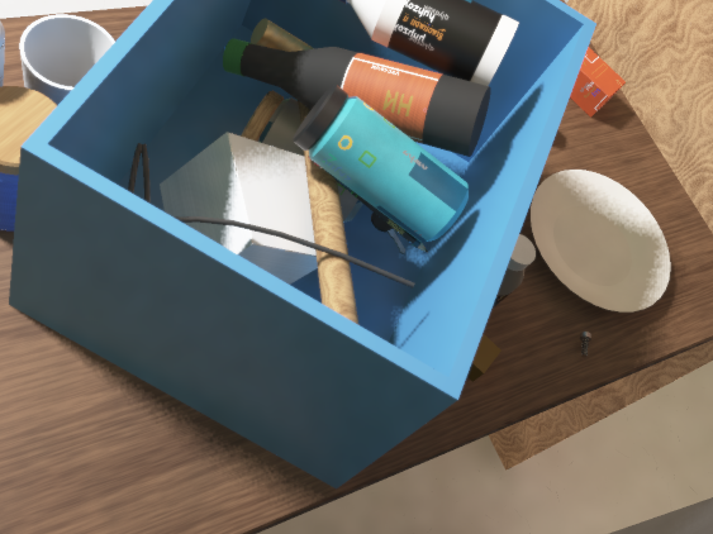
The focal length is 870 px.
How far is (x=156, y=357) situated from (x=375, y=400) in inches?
7.18

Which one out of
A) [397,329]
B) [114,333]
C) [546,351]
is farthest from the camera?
[546,351]

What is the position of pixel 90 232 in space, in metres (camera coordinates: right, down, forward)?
(-0.168, -0.022, 0.551)

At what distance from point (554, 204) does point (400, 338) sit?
0.289 meters

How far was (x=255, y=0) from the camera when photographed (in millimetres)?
875

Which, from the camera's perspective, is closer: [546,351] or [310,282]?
[310,282]

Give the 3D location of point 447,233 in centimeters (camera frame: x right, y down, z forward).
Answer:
(8.5, -3.1, 81.6)

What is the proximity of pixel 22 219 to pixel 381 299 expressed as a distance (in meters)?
0.347

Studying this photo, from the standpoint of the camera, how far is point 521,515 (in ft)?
5.402

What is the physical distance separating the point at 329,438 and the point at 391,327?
17.9 cm

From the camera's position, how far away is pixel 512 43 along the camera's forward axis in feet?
2.619

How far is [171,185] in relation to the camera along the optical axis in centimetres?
72.2

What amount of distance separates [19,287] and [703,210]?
88.2 cm

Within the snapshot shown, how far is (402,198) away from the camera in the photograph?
2.259 ft

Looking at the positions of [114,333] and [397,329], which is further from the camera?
[397,329]

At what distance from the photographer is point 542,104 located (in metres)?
0.732

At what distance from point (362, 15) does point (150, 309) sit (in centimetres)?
31.2

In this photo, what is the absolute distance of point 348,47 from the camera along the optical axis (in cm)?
87.5

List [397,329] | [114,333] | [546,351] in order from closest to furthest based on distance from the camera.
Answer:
1. [114,333]
2. [397,329]
3. [546,351]

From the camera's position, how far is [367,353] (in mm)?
534

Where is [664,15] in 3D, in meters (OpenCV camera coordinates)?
(0.403, -0.329, 1.144)

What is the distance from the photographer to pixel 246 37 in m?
0.901
